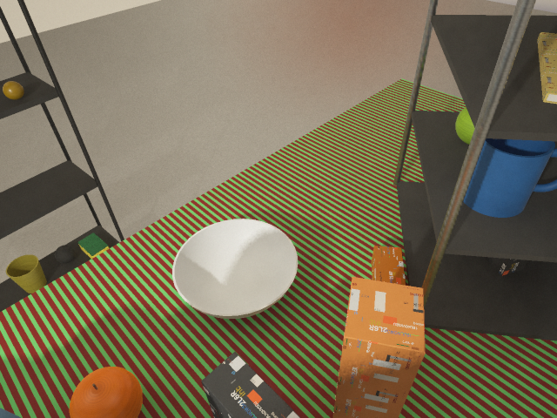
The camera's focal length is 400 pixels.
Prompt: How far is the bowl seen at <235, 268> from me, looking through this camera in m?
Response: 0.648 m

Prompt: The box seen at <379, 349> — depth in m?
Response: 0.338 m

Prompt: The point at <152, 252> is less than 1 m from camera, true? (Y/N)
Response: Y

Prompt: From this vantage point, how far off is the point at <104, 245> in m?
Response: 1.266 m

Prompt: What's the distance to the point at <513, 296> from the camera position in m?
Response: 0.586 m

